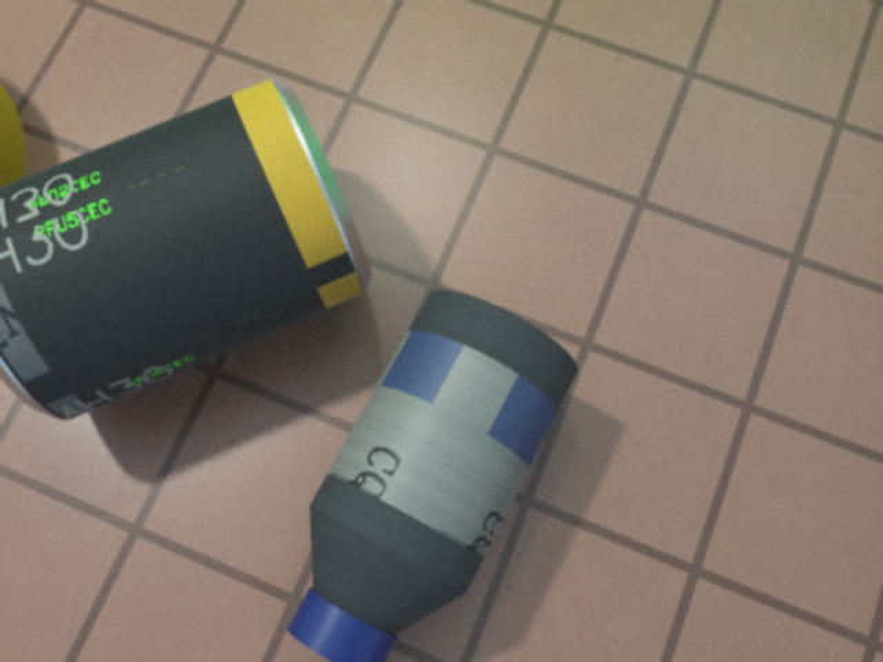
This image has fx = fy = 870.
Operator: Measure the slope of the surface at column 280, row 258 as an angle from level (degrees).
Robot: 49°
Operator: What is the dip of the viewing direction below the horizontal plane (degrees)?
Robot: 74°
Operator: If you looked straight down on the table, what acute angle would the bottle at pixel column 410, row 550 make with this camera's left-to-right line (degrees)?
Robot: 62°
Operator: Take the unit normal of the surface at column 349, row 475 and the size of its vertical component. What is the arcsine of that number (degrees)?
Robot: 48°
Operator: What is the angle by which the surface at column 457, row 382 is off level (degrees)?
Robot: 6°
